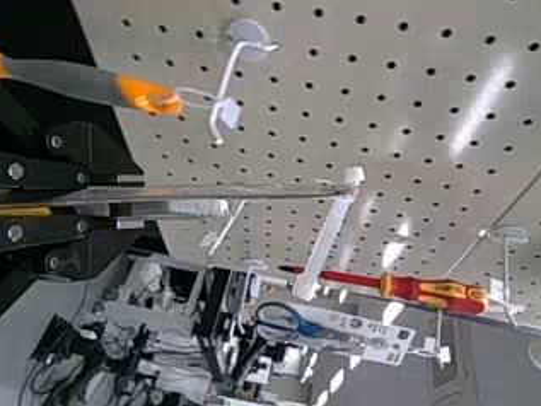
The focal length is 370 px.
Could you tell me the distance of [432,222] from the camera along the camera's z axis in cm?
39.4

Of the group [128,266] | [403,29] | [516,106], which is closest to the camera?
[403,29]

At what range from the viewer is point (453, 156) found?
12.44 inches

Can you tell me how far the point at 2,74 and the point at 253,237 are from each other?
316 mm

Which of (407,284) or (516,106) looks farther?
(407,284)

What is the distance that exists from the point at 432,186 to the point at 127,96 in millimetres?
278

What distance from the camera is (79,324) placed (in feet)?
7.31

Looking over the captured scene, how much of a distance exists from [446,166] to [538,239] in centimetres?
15.6

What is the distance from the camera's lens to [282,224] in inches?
17.95

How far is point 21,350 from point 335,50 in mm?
2139

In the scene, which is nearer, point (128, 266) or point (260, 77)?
point (260, 77)

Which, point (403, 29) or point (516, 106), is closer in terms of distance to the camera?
point (403, 29)

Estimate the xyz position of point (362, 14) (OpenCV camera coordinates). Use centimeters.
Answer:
(6.2, -12.6, 24.2)

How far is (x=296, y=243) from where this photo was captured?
0.48m

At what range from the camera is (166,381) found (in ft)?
11.54

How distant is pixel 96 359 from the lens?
6.591 ft

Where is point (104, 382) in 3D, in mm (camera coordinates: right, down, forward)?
(-1171, 1282, 2682)

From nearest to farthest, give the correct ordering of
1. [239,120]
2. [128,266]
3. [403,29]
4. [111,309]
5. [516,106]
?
[403,29], [516,106], [239,120], [111,309], [128,266]

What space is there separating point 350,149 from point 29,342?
210.1 centimetres

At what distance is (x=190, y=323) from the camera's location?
2.27 meters

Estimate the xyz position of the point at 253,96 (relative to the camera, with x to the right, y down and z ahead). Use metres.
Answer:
(-0.014, -0.090, 0.313)

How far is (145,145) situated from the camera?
1.284 ft

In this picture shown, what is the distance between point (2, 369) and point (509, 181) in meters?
2.15
